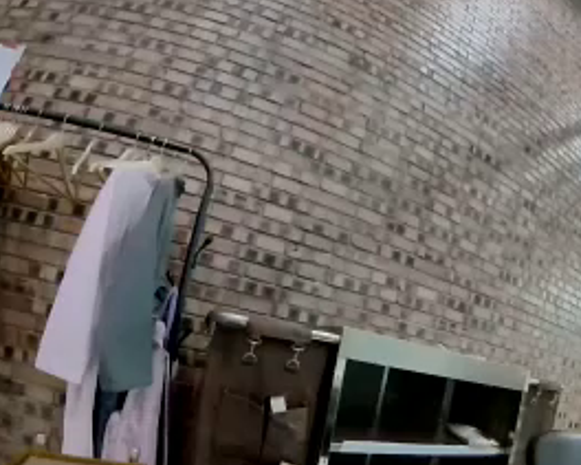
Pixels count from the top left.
**Question:** Pixel (412, 300) closer than pixel (513, 190)?
[A] Yes
[B] No
**Answer:** A

**Question:** Quick check: how far is pixel (192, 135) from pixel (412, 223)?
[A] 1.00 m
[B] 1.85 m
**Answer:** A

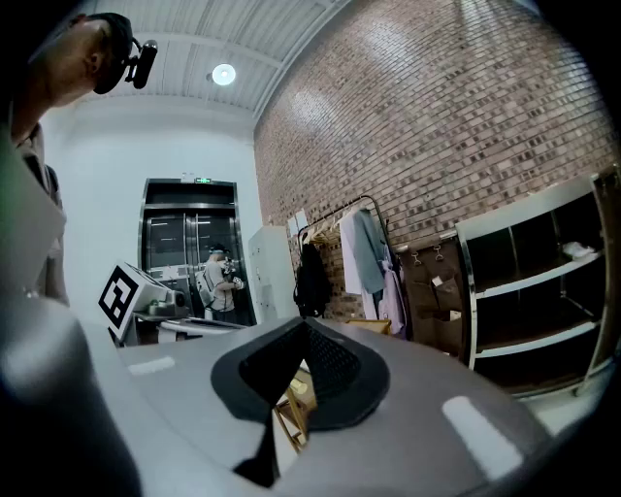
**Question:** Pixel (251, 245) closer than pixel (412, 123)?
[A] No
[B] Yes
**Answer:** A

**Question:** Quick check: how far is pixel (251, 245) from pixel (344, 240)?
[A] 12.01 m
[B] 2.05 m
[C] 6.66 m
[D] 3.69 m
**Answer:** B

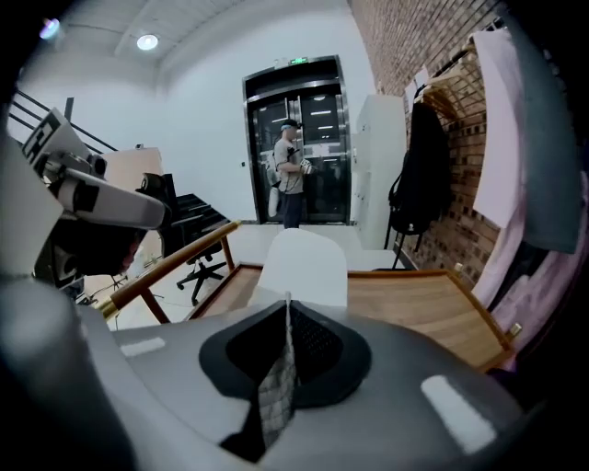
**Question:** Pixel (306, 226) closer than pixel (365, 164)?
[A] No
[B] Yes
**Answer:** A

**Question:** Quick check: how far is pixel (353, 285) from pixel (351, 125)?
[A] 12.19 m
[B] 5.64 m
[C] 2.61 m
**Answer:** C

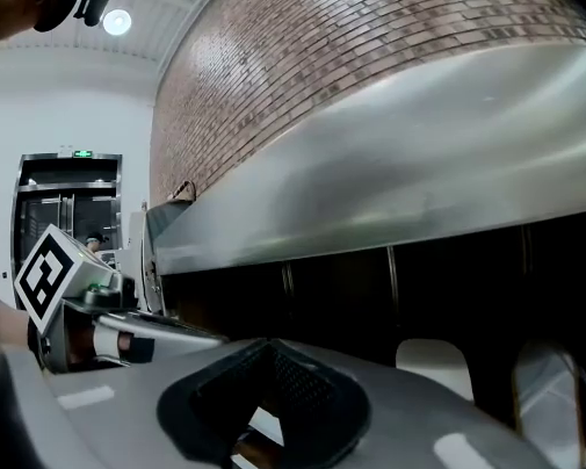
**Question:** Pixel (311, 185) closer than pixel (109, 254)?
[A] Yes
[B] No
**Answer:** A

**Question:** Quick check: how far is pixel (311, 185) from pixel (179, 139)?
[A] 5.97 m
[B] 3.60 m
[C] 2.18 m
[D] 9.88 m
**Answer:** C

